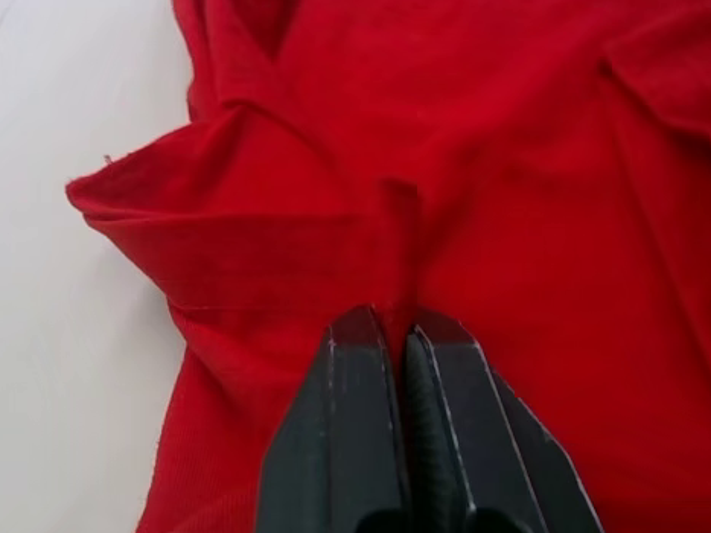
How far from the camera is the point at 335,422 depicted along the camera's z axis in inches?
2.51

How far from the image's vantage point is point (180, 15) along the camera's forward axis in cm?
20.9

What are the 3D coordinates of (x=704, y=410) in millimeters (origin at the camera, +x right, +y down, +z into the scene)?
(48, 20, 85)

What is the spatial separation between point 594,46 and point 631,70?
0.045ft

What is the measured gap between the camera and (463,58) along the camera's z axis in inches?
5.73

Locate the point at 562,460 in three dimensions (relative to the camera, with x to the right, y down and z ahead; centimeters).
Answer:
(2.2, 2.1, 6.5)

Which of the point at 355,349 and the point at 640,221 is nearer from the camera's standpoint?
the point at 355,349

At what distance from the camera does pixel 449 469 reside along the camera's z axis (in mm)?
63

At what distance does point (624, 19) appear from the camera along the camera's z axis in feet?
0.434

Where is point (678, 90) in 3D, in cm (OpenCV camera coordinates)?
(5.9, -3.2, 11.3)

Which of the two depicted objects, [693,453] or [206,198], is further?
[206,198]

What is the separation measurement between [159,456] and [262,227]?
1.92 inches

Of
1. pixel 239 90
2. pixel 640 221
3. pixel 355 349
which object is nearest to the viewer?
pixel 355 349

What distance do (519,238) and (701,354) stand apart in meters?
0.036

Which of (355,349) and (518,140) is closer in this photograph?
(355,349)

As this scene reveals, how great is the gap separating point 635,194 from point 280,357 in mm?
70

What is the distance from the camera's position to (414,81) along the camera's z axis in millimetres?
146

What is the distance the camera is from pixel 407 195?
0.390 ft

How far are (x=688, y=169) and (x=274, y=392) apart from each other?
81 mm

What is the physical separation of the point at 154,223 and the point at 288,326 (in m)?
0.036

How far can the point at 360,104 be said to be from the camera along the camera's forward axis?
0.497 ft

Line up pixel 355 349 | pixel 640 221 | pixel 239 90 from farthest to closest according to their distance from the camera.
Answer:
pixel 239 90, pixel 640 221, pixel 355 349

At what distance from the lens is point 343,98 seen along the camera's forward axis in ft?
0.514
